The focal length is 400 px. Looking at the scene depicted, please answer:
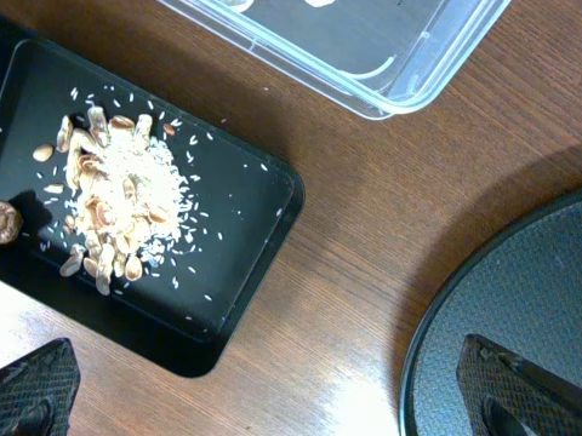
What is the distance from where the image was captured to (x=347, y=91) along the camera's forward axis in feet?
0.955

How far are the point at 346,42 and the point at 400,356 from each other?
0.827 feet

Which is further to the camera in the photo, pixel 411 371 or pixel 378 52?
pixel 411 371

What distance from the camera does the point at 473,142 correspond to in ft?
0.973

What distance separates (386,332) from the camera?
0.329m

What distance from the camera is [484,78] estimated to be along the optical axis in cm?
28.8

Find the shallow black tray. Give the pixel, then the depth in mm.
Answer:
(245,297), 322 mm

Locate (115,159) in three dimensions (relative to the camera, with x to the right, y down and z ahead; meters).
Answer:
(-0.138, -0.046, 0.302)

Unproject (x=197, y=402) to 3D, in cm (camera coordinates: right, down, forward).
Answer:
(-8.6, 16.9, 35.4)

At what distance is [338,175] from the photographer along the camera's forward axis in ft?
1.005

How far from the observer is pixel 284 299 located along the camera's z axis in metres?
0.329

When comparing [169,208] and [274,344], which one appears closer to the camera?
[169,208]

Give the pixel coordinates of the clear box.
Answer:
(404, 67)

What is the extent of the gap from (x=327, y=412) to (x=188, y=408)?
127mm

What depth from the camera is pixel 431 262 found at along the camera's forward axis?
1.036ft

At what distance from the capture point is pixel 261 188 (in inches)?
12.16

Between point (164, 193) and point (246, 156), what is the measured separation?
0.072 m

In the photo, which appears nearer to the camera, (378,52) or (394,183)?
(378,52)

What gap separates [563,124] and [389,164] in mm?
125
